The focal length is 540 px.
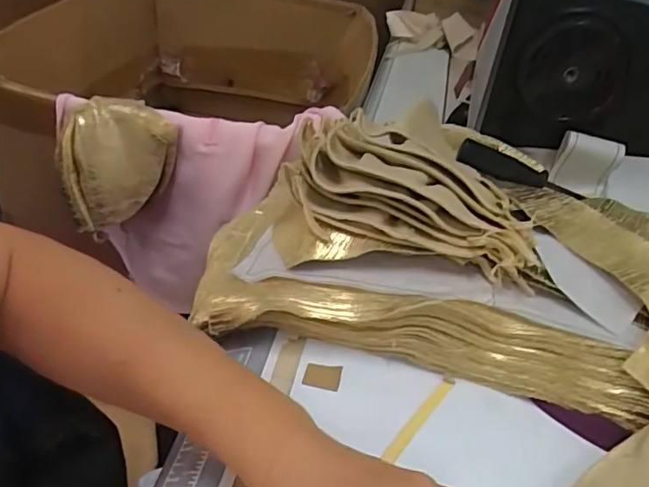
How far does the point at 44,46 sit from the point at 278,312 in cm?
92.8

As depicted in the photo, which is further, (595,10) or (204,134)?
(204,134)

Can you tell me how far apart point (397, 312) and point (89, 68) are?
98.9cm

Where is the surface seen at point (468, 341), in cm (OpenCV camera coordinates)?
(10.0, 6.8, 37.4)

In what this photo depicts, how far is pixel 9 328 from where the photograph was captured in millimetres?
294

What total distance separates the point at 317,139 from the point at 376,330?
152 millimetres

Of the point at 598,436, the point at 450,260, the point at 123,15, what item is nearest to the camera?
the point at 598,436

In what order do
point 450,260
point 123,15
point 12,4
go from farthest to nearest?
point 12,4, point 123,15, point 450,260

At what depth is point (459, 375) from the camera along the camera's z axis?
383 millimetres

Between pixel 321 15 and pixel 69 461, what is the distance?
3.156 feet

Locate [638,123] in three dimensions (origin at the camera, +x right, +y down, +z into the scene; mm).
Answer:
(293, -112, 497)

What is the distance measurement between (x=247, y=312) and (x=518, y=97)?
0.341 metres

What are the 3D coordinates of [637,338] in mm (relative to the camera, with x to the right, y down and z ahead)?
(219, 66, 373)

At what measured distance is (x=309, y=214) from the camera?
1.346 feet

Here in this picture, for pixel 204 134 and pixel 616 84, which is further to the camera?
pixel 204 134

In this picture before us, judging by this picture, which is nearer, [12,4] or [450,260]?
[450,260]

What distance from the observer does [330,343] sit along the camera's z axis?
0.396m

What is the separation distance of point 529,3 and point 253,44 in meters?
0.846

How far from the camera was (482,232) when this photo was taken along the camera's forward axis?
15.67 inches

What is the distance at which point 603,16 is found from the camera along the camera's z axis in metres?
0.446

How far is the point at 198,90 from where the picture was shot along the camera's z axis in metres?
1.226

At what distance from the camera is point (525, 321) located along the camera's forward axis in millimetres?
375

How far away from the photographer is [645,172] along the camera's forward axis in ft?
1.702
